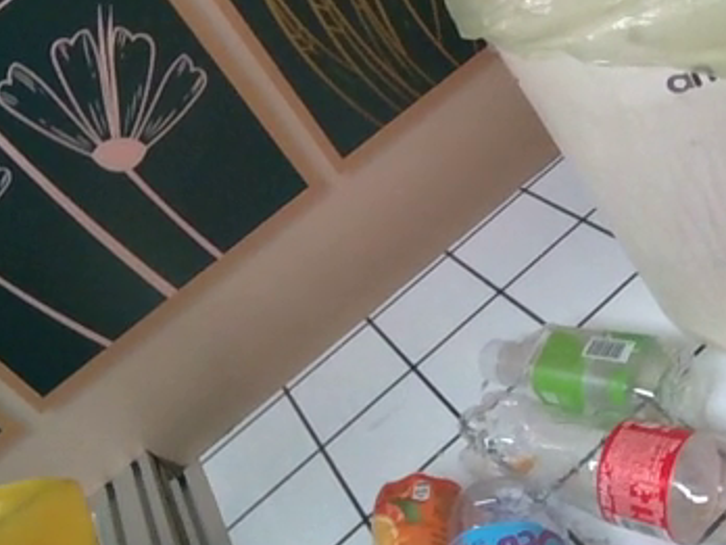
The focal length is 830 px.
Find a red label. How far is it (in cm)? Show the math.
Location: (639, 454)
Edges: (628, 523), (650, 427)
Apparent size = √((650 - 628)² + (523 - 427)²) = 98 px
Physical size ≈ 5.3 cm
Distance = focal length · physical size / apparent size = 830 · 5.3 / 98 = 44.9 cm
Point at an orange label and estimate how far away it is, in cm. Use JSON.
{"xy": [414, 508], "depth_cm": 50.7}
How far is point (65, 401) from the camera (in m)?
0.75
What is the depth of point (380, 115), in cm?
82.6
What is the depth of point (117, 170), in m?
0.72
